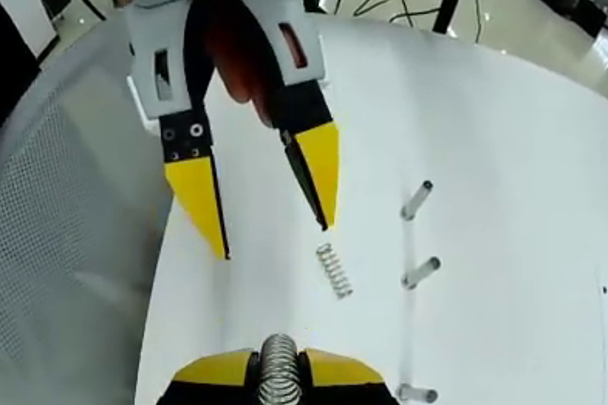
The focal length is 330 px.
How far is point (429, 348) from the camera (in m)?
0.264
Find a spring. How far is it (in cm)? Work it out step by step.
Pixel: (327, 254)
Endpoints: (322, 245), (347, 296)
Size in pixels = √((347 - 322)² + (296 - 245)²) = 57 px
Actual size ≈ 5.5 cm
Depth = focal length × actual size / size in pixels = 330 × 5.5 / 57 = 31.8 cm
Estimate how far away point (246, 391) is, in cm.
8.4
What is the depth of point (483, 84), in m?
0.438
